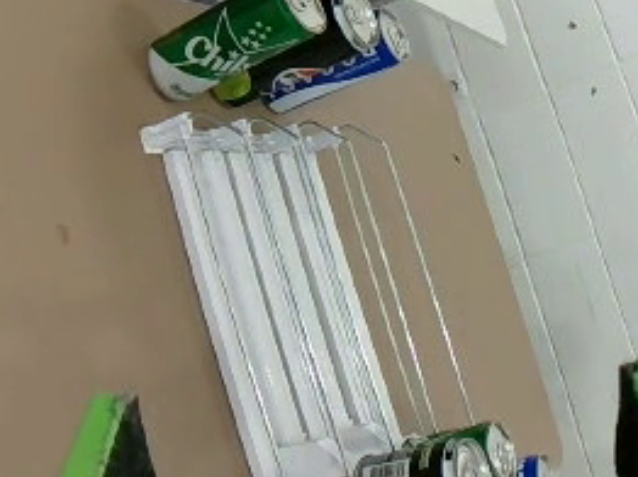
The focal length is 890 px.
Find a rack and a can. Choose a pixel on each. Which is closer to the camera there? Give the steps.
Rack: at (295, 215), depth ≈ 73.1 cm
Can: at (278, 13), depth ≈ 58.1 cm
Depths: 58.1 < 73.1
Closer: can
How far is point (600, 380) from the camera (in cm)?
207.2
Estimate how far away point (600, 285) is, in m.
2.087
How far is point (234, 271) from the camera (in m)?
0.625
